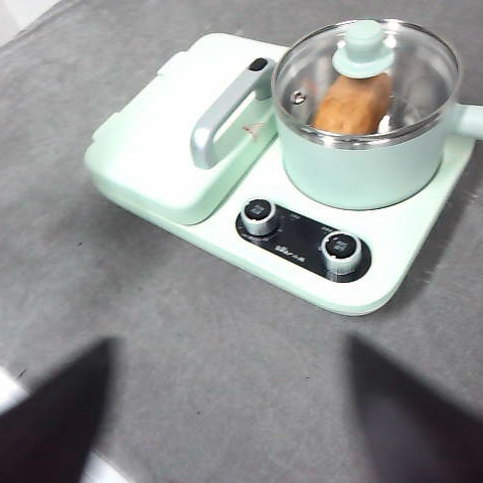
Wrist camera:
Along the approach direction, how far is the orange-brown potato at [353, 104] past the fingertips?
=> 0.299 m
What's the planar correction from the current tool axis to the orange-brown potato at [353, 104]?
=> 0.106 m right / 0.040 m up
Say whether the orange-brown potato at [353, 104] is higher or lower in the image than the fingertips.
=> higher
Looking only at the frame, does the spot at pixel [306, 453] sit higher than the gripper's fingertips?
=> no
